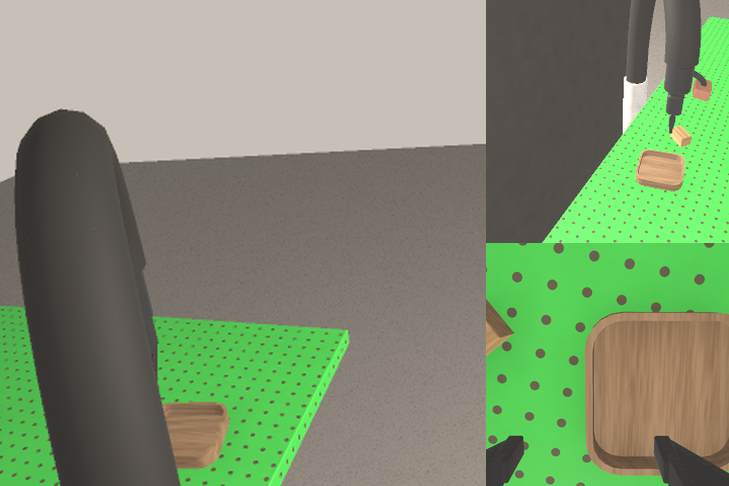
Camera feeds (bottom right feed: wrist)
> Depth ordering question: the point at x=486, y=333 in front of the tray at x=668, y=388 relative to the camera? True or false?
True
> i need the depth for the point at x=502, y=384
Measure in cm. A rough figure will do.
24 cm
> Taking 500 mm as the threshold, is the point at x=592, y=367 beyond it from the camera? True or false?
False
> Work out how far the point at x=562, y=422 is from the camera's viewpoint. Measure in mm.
245 mm
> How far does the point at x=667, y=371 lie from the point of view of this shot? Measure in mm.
234 mm
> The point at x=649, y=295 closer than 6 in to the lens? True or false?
False
